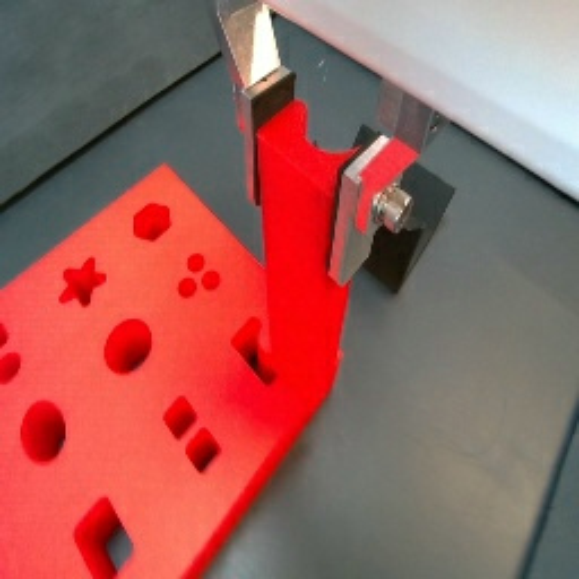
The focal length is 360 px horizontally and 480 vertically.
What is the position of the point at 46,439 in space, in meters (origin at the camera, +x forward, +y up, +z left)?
(0.263, -0.083, 0.177)

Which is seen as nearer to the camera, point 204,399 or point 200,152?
point 204,399

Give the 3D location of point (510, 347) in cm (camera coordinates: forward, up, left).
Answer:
(33.0, -3.9, -21.3)

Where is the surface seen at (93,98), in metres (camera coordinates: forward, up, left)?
(0.424, 0.176, 0.228)

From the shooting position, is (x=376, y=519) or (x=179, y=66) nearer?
(x=376, y=519)

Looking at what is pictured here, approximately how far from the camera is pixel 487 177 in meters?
0.426

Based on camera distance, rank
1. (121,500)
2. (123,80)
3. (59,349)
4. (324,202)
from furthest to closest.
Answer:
(123,80) → (59,349) → (121,500) → (324,202)

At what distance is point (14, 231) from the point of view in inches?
14.66

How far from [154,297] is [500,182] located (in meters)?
0.405

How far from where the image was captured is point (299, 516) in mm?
265

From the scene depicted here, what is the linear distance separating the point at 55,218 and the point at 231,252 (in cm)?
22.0

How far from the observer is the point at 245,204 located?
1.300 ft

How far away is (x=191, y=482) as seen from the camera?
227mm

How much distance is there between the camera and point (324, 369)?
20.3 cm

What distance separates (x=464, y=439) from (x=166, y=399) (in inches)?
9.45

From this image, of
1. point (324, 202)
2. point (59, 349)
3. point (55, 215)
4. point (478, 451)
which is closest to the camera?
point (324, 202)

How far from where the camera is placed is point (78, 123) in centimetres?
41.6

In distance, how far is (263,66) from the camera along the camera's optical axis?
11.9 centimetres

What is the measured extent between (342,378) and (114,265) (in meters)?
0.209

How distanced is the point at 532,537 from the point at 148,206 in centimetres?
37.5

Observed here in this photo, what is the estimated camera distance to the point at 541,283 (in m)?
0.361

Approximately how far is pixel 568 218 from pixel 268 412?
1.284 feet

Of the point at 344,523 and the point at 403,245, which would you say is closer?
the point at 344,523
